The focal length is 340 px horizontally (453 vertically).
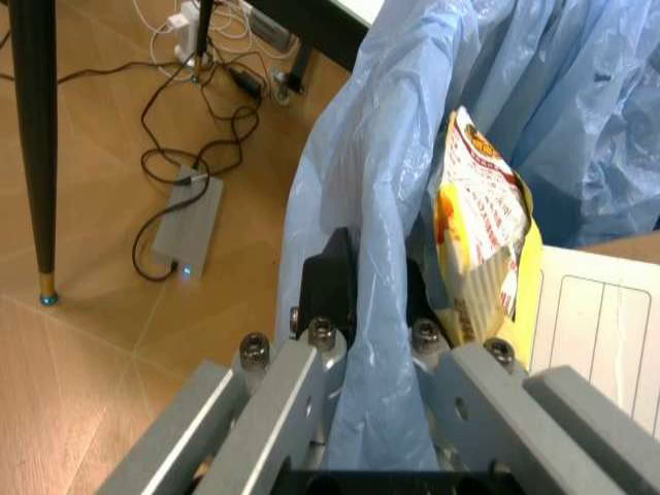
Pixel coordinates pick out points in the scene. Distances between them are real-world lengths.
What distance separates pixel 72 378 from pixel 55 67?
510mm

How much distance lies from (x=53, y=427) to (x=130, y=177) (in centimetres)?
53.3

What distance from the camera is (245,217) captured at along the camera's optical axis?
1095 millimetres

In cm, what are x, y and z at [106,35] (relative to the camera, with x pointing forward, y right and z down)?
(118.7, -79.3, -58.5)

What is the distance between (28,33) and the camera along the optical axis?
42.9 centimetres

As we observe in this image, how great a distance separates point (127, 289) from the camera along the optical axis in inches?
33.64

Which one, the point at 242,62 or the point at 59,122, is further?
the point at 242,62

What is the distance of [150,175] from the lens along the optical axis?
3.342 ft

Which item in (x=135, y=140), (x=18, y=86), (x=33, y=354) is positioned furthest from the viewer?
(x=135, y=140)

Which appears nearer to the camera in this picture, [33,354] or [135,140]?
[33,354]

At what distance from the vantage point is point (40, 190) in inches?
22.72

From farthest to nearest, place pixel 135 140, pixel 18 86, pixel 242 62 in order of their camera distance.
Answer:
pixel 242 62
pixel 135 140
pixel 18 86

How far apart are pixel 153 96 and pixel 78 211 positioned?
422 millimetres

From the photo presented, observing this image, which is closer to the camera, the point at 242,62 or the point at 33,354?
the point at 33,354

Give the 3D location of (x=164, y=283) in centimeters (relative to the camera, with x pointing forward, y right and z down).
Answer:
(90.1, -44.1, 6.0)

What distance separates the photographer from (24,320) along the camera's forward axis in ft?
2.430

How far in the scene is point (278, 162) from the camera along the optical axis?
4.126ft

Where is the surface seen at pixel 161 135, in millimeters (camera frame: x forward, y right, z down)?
(1100, -551, -291)

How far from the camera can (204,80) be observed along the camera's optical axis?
1288 millimetres

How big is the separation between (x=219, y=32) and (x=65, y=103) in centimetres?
66.2

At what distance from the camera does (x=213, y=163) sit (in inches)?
44.78

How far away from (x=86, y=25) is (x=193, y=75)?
367 millimetres

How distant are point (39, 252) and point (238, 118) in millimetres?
759
